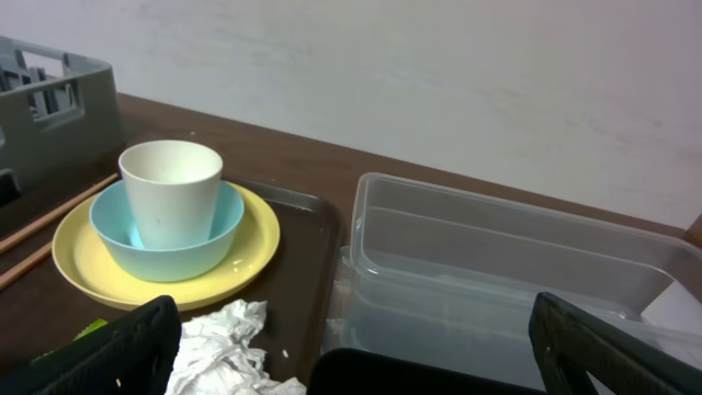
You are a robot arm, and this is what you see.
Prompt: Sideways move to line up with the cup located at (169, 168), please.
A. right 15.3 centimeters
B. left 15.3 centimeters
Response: B.

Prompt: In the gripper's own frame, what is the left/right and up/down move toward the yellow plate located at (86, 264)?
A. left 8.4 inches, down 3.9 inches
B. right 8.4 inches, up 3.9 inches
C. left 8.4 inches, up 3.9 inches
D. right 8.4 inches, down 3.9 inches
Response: A.

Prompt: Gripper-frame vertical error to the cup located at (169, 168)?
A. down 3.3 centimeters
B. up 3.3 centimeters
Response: A.

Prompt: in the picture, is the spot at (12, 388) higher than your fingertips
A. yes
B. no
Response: B.

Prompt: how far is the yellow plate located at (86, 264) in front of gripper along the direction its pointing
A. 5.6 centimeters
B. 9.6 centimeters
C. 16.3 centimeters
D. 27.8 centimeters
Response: C.

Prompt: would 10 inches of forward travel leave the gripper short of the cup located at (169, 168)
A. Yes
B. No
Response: B.

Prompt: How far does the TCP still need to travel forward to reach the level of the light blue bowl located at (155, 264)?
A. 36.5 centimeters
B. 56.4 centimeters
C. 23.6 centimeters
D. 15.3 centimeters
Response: D.

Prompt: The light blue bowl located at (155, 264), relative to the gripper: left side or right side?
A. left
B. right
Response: A.

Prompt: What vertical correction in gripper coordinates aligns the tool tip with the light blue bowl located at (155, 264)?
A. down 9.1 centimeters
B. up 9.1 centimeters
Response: A.

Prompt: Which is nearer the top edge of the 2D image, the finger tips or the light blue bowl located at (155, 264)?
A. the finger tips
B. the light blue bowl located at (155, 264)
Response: B.

